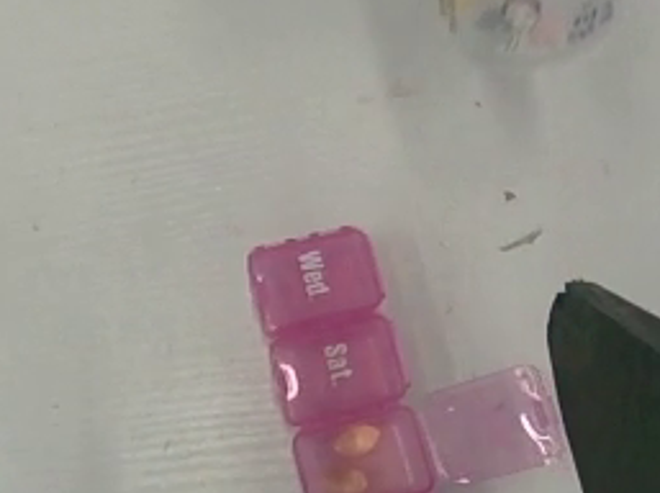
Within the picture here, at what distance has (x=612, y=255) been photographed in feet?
1.135

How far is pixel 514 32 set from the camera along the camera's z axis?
9.87 inches

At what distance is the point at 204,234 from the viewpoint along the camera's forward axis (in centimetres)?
33.7

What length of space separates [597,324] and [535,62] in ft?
0.450

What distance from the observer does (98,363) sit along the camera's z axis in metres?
0.323

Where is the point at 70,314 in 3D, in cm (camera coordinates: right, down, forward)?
(-8.6, 2.2, 32.7)

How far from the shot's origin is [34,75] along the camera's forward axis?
348mm

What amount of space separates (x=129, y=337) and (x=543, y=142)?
15.8cm

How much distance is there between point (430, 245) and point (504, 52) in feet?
0.328

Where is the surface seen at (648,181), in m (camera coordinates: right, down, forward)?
(0.110, -0.023, 0.354)

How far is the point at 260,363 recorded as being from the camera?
0.327 meters

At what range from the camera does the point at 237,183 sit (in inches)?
13.51

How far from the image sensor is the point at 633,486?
12.3 cm

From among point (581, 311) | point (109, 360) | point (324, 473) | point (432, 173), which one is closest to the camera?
point (581, 311)

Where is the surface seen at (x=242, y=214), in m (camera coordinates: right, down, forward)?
(-0.030, -0.011, 0.340)

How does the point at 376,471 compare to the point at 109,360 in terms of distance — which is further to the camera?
the point at 109,360

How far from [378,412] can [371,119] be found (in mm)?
106

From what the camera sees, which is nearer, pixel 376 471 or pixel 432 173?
pixel 376 471

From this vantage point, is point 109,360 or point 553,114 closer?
point 109,360

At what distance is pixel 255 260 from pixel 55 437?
8.5 cm

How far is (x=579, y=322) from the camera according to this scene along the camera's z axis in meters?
0.142

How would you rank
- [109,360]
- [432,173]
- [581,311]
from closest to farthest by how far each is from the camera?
[581,311]
[109,360]
[432,173]

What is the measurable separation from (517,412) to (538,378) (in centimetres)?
1.5
